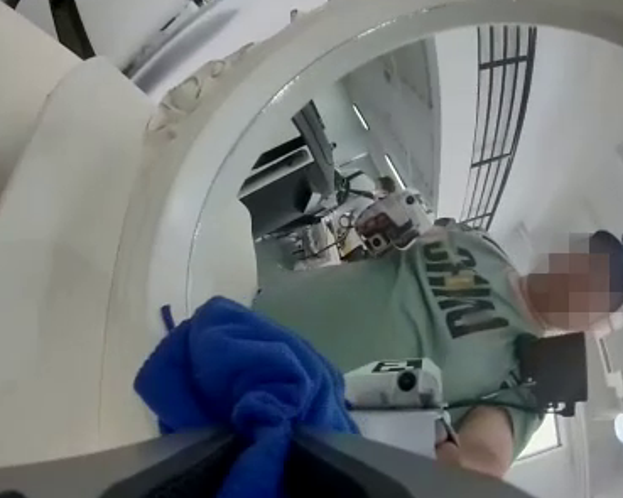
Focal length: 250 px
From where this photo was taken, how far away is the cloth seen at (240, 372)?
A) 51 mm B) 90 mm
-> B)
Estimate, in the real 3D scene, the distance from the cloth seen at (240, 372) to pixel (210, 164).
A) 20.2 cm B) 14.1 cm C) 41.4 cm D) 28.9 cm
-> A)
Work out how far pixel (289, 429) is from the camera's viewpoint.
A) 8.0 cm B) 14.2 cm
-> A)
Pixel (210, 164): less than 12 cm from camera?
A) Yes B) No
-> B)
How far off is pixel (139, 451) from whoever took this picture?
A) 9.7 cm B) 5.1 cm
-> B)
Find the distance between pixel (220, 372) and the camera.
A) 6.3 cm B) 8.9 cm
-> B)
